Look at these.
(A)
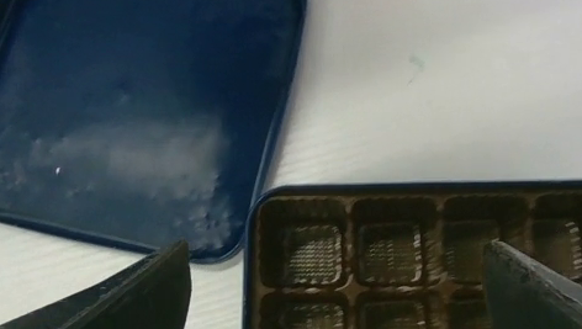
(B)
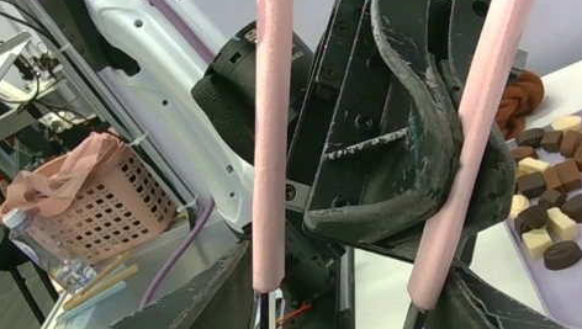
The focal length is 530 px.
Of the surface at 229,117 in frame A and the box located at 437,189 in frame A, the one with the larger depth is the surface at 229,117 in frame A.
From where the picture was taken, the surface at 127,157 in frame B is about 0.942 meters away.
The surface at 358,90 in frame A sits 0.317 meters from the camera.
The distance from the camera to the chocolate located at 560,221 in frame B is 0.498 meters.
